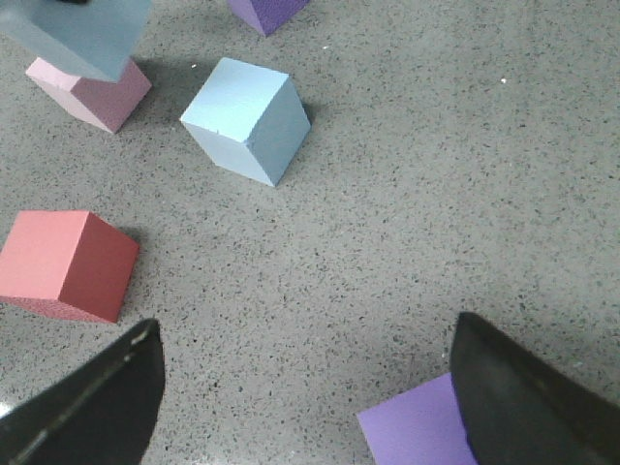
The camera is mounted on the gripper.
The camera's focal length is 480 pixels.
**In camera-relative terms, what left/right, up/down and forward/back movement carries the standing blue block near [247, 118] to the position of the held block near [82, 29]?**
left 97 mm, up 49 mm, back 24 mm

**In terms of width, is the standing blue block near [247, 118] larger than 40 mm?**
yes

